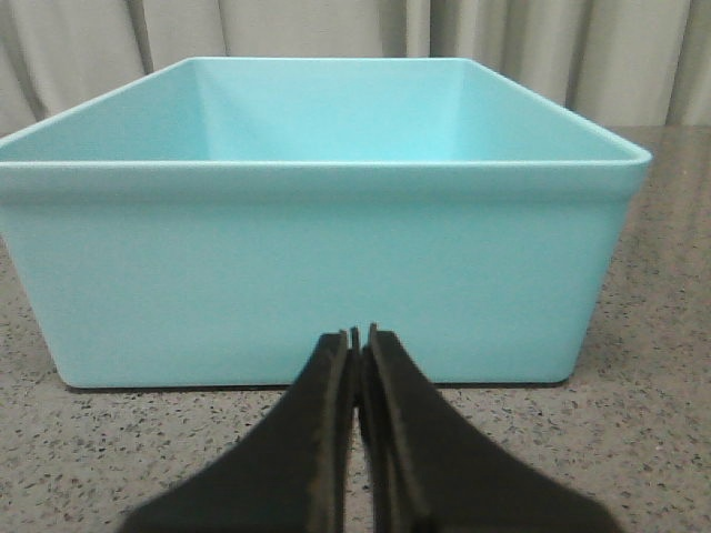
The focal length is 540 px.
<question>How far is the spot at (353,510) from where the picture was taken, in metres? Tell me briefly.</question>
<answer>The range from the camera to the spot at (353,510) is 0.185 m.</answer>
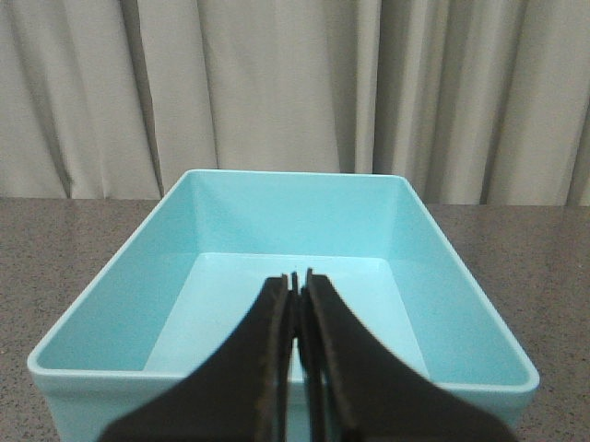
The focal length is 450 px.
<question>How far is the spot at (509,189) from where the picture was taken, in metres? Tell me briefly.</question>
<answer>The range from the camera to the spot at (509,189) is 0.710 m.</answer>
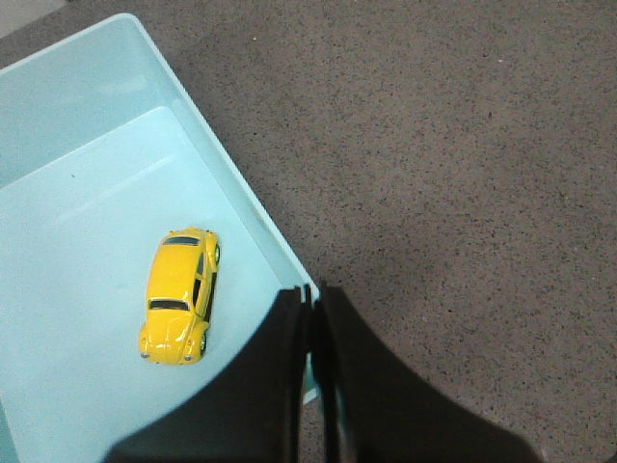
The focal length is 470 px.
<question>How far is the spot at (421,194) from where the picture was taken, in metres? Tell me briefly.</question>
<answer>The range from the camera to the spot at (421,194) is 0.407 m.</answer>
